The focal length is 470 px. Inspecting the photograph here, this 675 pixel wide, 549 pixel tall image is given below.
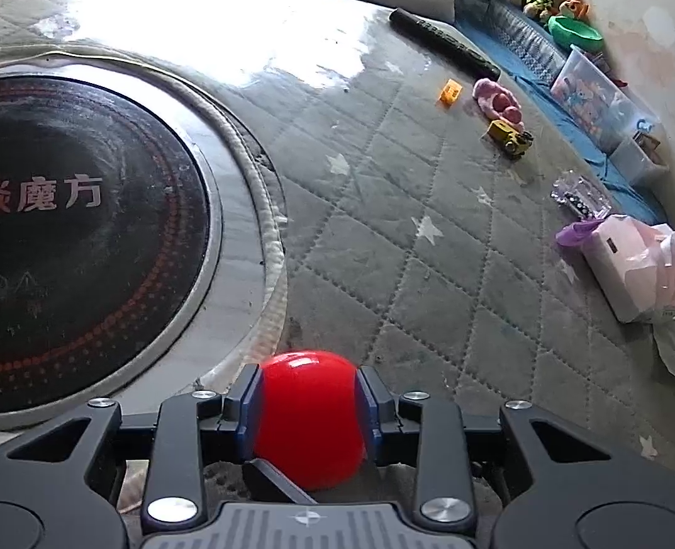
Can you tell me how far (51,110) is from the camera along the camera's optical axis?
0.772 ft

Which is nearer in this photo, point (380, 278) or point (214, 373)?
point (214, 373)

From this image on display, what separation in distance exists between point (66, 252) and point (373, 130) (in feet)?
0.801

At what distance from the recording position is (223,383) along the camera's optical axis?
187 mm

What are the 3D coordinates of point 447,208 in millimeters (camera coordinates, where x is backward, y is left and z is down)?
(-325, -79, -46)

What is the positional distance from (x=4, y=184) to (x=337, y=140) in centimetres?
22.0

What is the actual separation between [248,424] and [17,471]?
5.8 centimetres

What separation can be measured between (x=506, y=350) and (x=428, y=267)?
6.9 cm

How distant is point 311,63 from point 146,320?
11.34 inches

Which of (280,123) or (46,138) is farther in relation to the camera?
(280,123)

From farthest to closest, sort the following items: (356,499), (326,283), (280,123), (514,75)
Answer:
(514,75)
(280,123)
(326,283)
(356,499)

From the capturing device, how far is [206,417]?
0.103 metres

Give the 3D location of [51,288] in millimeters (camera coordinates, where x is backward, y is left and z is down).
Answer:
(-179, 125, 7)

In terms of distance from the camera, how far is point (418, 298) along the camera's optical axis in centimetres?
26.0

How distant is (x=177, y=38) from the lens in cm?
33.0

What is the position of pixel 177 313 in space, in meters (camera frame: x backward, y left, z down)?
(-0.199, 0.071, 0.017)

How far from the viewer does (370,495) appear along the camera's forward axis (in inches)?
7.08

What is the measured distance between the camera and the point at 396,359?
229 millimetres

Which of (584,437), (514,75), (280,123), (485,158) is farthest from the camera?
(514,75)

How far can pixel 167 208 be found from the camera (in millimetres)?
231

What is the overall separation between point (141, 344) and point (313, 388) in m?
0.079

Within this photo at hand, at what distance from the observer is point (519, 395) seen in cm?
24.8

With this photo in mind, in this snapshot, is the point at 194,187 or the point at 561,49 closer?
the point at 194,187
